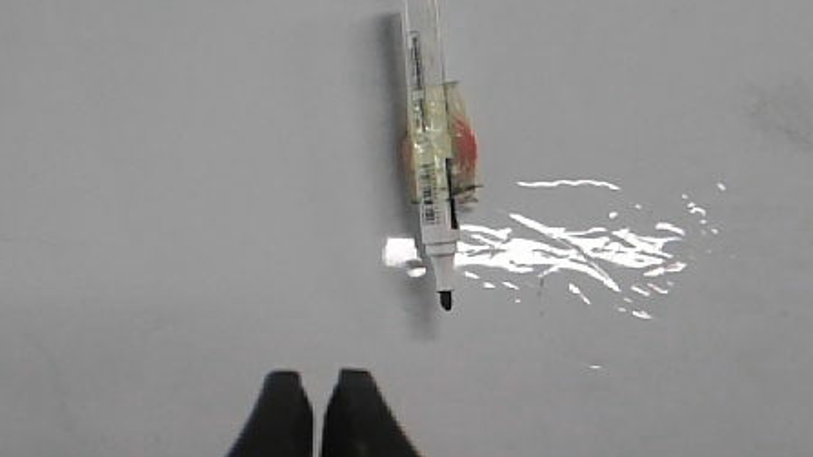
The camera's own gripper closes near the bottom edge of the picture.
Please report the left/right offset of the marker @ x=430, y=124 from the gripper.
=> 4.7 centimetres to the right, more or less.
